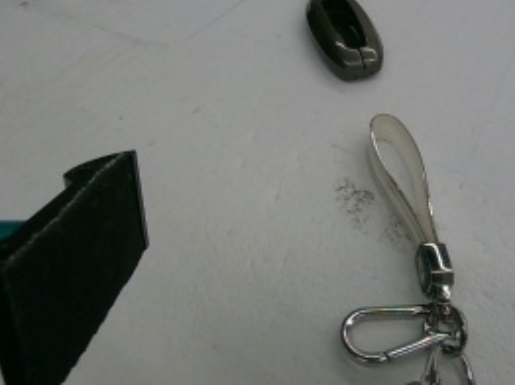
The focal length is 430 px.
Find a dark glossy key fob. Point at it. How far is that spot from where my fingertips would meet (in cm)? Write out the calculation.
Where the fingertips would meet: at (334, 173), depth ≈ 11.2 cm
Dark glossy key fob: at (343, 32), depth ≈ 26.9 cm
Ahead = object depth − fingertip depth = 26.9 − 11.2 = 15.7 cm
Right of the fingertips ≈ 1.8 cm
Down from the fingertips ≈ -8.0 cm
Distance = √(ahead² + right² + down²) = √(15.7² + 1.8² + (-8.0)²) = 17.7 cm
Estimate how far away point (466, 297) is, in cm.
16.0
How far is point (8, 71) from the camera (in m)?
0.284
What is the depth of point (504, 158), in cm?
20.7
